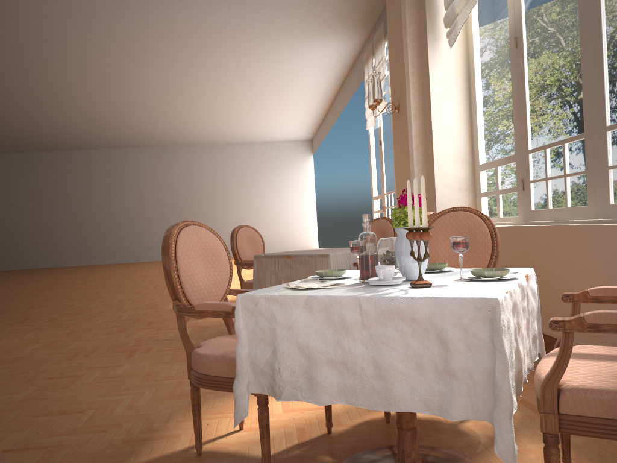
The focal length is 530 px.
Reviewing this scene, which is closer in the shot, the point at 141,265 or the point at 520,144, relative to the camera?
the point at 520,144

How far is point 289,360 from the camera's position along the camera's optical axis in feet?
5.08

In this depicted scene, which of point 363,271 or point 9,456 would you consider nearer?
point 363,271

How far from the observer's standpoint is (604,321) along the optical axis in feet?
4.26

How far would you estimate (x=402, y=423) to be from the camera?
1.78m

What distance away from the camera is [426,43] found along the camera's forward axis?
15.1 feet

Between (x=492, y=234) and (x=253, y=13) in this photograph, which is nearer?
(x=492, y=234)

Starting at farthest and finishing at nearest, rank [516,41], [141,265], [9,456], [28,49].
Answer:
[141,265]
[28,49]
[516,41]
[9,456]

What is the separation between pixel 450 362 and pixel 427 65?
149 inches

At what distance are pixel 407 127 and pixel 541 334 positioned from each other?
316 centimetres

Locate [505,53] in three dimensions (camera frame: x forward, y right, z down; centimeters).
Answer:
(394, 145, -136)

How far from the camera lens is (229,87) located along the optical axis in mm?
11554

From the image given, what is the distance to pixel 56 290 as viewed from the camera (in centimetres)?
958

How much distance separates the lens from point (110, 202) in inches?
730

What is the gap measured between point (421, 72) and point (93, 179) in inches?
635

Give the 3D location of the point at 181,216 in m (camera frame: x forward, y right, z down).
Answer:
(18.76, -4.45, -0.77)

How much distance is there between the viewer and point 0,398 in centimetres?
304

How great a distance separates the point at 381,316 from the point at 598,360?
69 cm

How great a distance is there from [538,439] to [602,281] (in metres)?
1.03

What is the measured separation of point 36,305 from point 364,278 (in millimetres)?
7084

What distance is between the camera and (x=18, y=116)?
1306 cm

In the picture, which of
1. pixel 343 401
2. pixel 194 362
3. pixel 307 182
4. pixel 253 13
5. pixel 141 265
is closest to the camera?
pixel 343 401

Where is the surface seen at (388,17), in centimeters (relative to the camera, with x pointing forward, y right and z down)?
(523, 78, -215)
